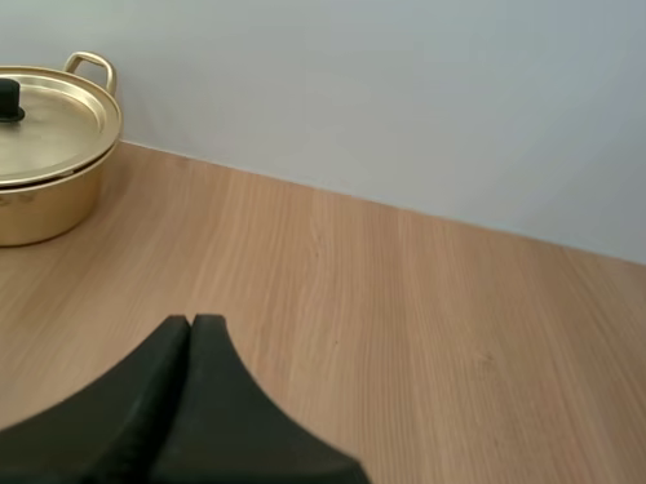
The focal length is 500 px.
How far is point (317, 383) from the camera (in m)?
0.323
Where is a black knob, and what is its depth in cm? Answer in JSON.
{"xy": [3, 90], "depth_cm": 35.0}
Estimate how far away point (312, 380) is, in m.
0.325
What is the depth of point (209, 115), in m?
0.472
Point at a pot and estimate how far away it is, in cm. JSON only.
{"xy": [3, 150], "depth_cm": 33.8}
